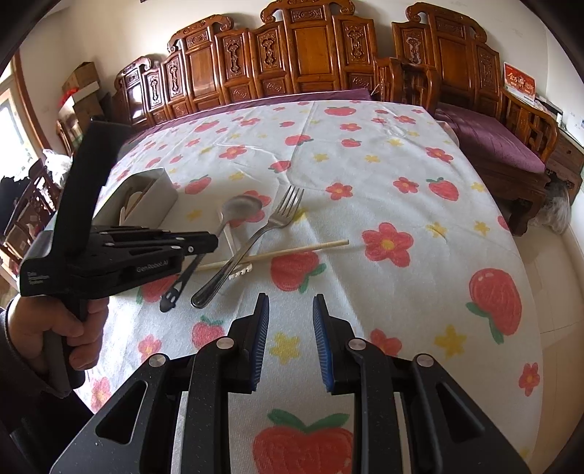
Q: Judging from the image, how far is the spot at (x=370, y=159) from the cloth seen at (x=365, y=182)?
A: They're about 0.067 m apart.
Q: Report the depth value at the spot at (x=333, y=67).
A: The depth is 0.904 m.
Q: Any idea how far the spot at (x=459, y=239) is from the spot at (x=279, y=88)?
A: It's about 1.257 m.
